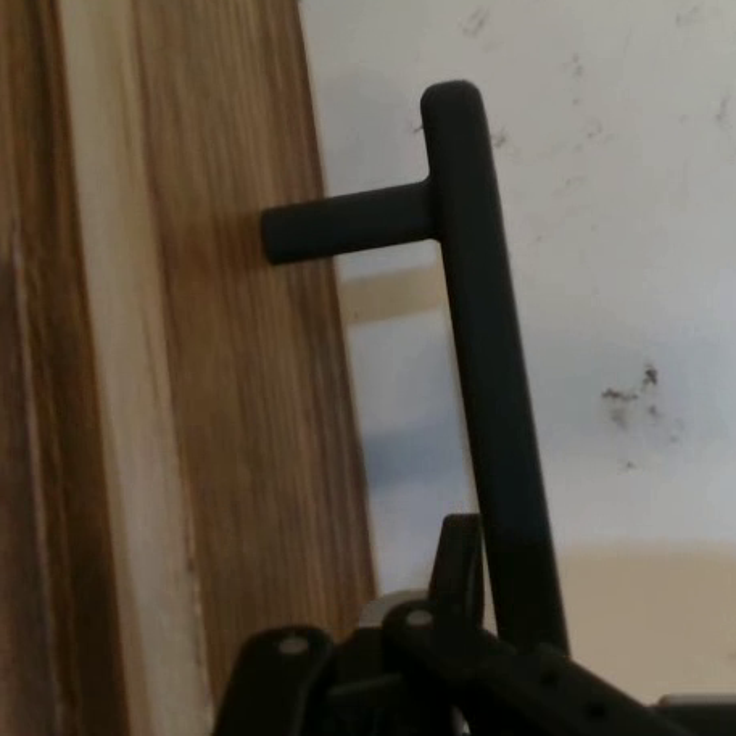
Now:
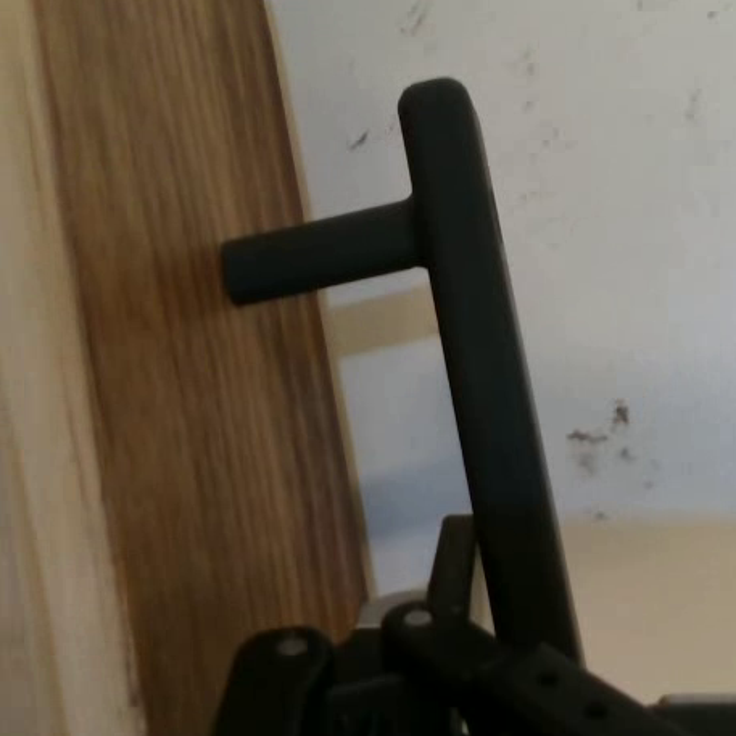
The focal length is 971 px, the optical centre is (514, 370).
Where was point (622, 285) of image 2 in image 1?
[655, 263]
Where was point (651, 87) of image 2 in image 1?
[686, 91]
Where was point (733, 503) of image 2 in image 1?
out of view
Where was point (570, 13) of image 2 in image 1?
[617, 23]
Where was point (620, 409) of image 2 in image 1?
[650, 372]
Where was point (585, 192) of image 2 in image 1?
[624, 180]
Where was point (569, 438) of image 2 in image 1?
[603, 396]
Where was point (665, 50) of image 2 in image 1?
[700, 60]
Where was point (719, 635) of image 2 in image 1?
[731, 575]
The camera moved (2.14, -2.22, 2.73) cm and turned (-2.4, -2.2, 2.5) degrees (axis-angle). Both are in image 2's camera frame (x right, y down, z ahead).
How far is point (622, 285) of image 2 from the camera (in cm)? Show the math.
Same point in image 1: (655, 263)
Lens distortion: small
Without the rotation = (655, 263) rotated by (2.4, 2.2, -2.5) degrees = (688, 214)
Disparity in y = 214 - 285 = -71 px
Pixels from centre = 214 - 370 = -156 px
Depth = (focal length * move down - pixels from centre * move ahead) / disparity = (971 * (-2.22) - (-156) * 2.73) / (-71) = (-2155.62 - (-425.88)) / (-71) = -1729.74 / (-71) = 24.4 cm
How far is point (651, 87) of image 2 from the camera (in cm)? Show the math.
Same point in image 1: (686, 91)
Lens distortion: small
Without the rotation = (686, 91) rotated by (2.4, 2.2, -2.5) degrees = (714, 36)
Disparity in x = 714 - 651 = 63 px
Pixels from centre = 714 - 514 = 200 px
Depth = (focal length * move right - pixels from centre * move ahead) / disparity = (971 * 2.14 - 200 * 2.73) / 63 = (2077.94 - 546) / 63 = 1531.94 / 63 = 24.3 cm
